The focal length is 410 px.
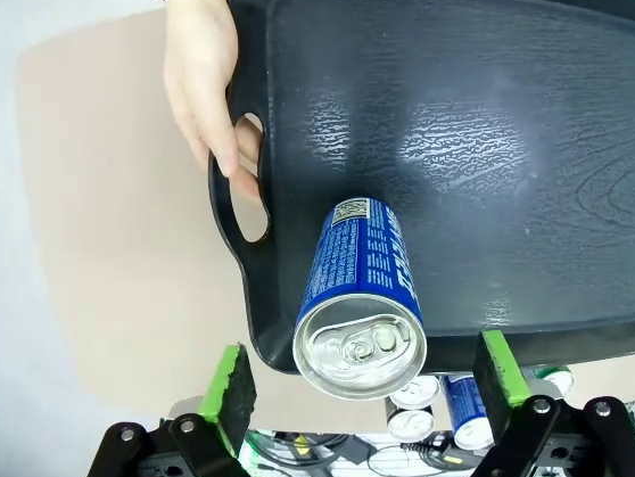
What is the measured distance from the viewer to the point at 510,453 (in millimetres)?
77

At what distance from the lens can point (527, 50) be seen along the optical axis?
0.276 meters

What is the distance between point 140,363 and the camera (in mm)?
574

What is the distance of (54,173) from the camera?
479 mm

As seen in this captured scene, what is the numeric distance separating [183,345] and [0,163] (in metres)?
1.163

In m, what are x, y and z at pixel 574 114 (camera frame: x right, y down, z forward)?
(0.216, -0.105, 0.290)

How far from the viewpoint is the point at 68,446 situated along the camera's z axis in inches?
66.88

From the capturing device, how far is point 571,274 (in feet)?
1.126

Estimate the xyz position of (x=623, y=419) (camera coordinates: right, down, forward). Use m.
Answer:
(0.078, 0.047, 0.077)

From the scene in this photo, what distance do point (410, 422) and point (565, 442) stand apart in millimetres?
356

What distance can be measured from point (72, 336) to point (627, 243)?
76.0 cm

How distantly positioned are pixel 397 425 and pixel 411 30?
0.383 meters

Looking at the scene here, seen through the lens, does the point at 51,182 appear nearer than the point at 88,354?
Yes

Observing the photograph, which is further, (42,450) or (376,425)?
(42,450)

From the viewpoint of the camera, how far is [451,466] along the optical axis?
768 mm

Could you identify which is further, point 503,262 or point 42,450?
point 42,450

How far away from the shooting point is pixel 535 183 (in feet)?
1.039

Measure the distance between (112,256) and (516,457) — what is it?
1.784 feet

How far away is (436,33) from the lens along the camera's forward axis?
28.1 cm

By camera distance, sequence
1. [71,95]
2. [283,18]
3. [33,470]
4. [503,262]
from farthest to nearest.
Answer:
[33,470], [71,95], [503,262], [283,18]

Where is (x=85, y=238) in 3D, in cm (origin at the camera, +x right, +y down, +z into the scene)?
(-31.9, 0.1, 50.7)

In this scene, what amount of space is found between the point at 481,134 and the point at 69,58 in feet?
1.589

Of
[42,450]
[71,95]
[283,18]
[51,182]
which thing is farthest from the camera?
[42,450]
